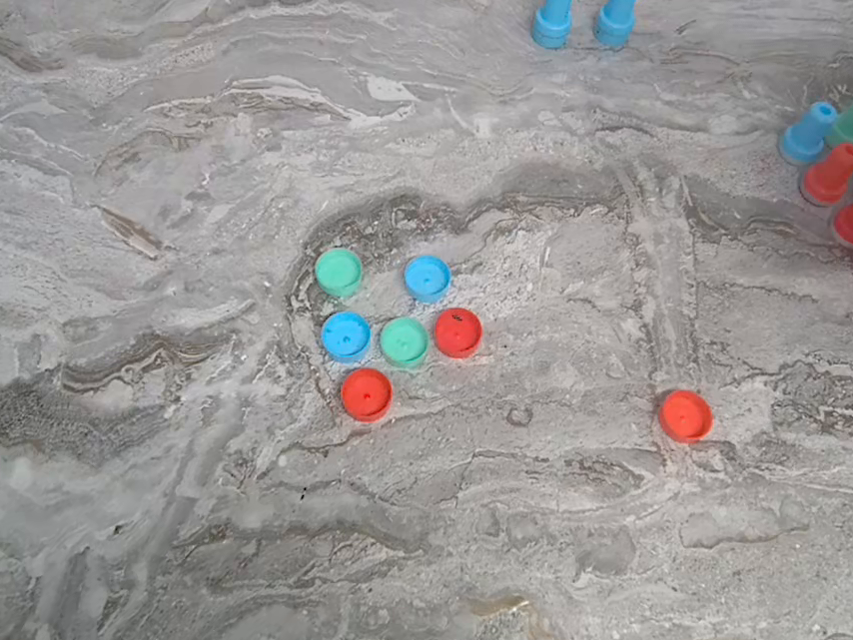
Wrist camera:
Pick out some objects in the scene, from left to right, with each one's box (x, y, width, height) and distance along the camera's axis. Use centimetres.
green round cap: [315, 248, 48, 51]; 38.2 cm
blue round cap: [322, 311, 51, 53]; 36.5 cm
red round cap: [341, 367, 53, 55]; 35.0 cm
green round cap: [380, 318, 50, 51]; 36.6 cm
blue round cap: [405, 255, 46, 49]; 38.6 cm
red round cap: [433, 309, 49, 50]; 37.2 cm
red round cap: [659, 389, 54, 54]; 36.2 cm
blue round cap: [780, 101, 58, 64]; 43.9 cm

